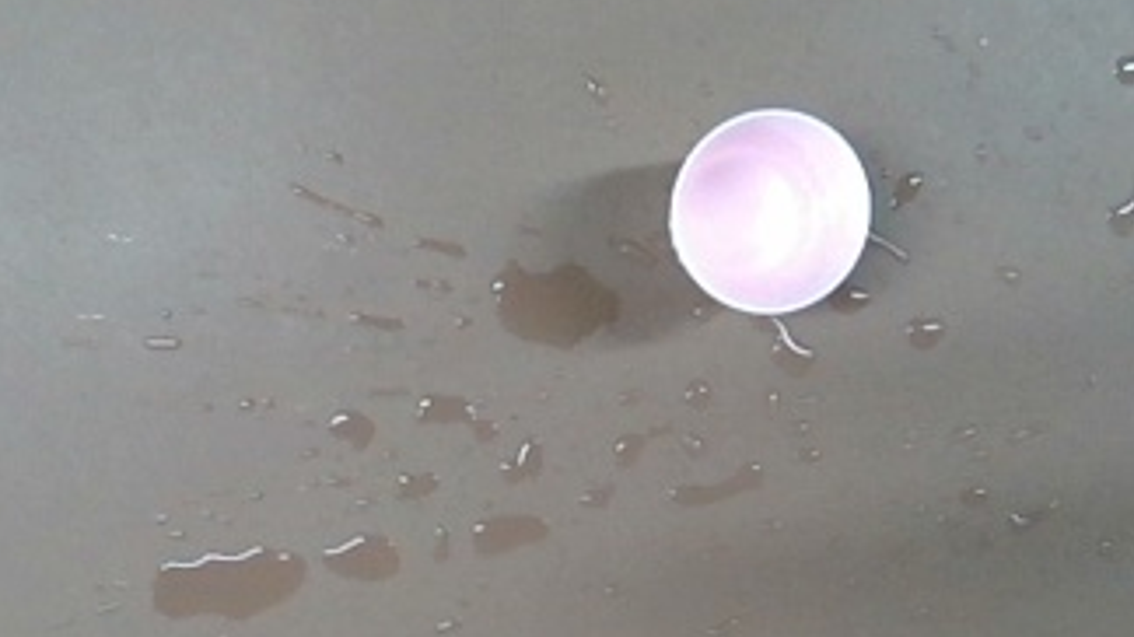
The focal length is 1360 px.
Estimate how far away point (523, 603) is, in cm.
64.2
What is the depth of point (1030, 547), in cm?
63.0
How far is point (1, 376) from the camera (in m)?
0.629
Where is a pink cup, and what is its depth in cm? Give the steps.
Pixel: (778, 250)
Endpoints: (670, 211), (869, 211)
Apparent span = 869 - 670 = 199 px
Actual span: about 8.3 cm
Depth = focal length * actual span / apparent span = 1360 * 8.3 / 199 = 56.7 cm
